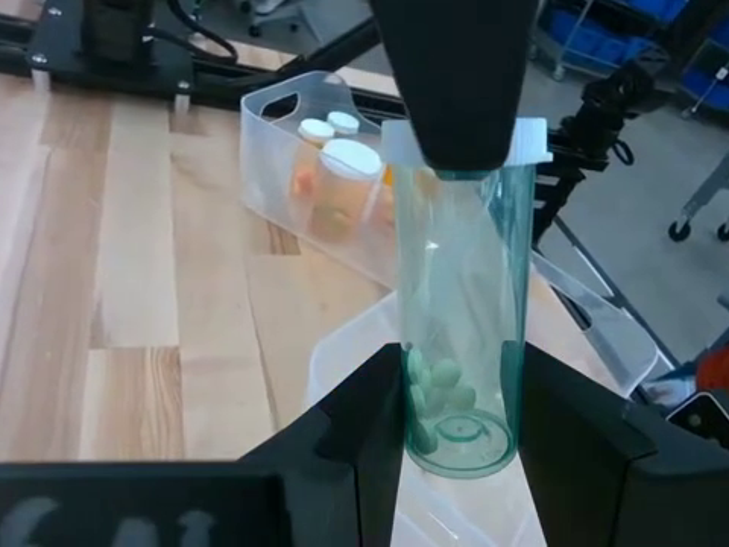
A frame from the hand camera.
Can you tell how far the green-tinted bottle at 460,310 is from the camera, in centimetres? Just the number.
8.3

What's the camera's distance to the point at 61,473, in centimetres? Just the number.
3.8

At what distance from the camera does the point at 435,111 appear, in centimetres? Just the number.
6.8

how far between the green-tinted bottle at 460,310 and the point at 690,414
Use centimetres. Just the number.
32.5

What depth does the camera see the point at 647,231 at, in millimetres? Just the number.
2656

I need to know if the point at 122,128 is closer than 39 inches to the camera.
Yes.

